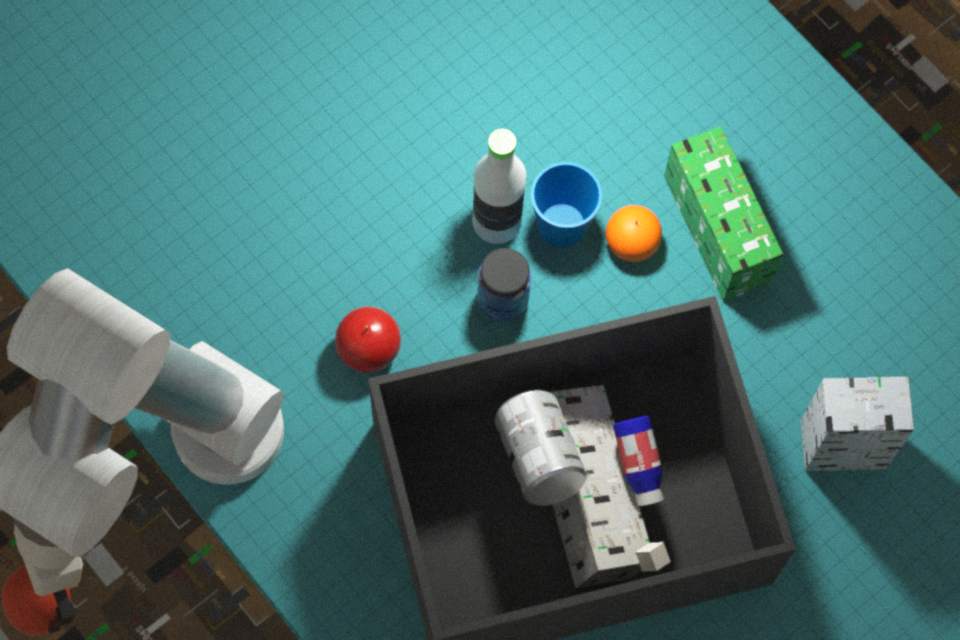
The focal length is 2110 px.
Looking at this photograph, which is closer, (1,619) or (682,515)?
(682,515)

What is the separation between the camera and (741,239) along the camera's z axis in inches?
97.12

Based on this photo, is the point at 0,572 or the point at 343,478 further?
the point at 0,572

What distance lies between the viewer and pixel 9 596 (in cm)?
214.0

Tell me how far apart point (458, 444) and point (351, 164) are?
1.256 feet

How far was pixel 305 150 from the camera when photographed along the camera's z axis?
2.602 meters

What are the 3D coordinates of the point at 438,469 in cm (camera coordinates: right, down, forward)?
(-4.8, 17.5, 246.3)

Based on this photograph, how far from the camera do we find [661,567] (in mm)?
2427

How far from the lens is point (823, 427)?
234.9 centimetres

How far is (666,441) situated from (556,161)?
0.381 m

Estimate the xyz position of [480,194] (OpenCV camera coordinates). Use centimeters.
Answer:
(0.1, -14.6, 244.8)

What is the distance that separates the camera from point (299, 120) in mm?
2616

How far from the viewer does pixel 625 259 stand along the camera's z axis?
2.531m

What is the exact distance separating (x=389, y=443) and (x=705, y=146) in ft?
1.778

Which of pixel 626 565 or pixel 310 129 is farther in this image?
pixel 310 129

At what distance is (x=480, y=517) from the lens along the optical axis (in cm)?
244.4

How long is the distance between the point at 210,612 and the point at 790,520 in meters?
1.201
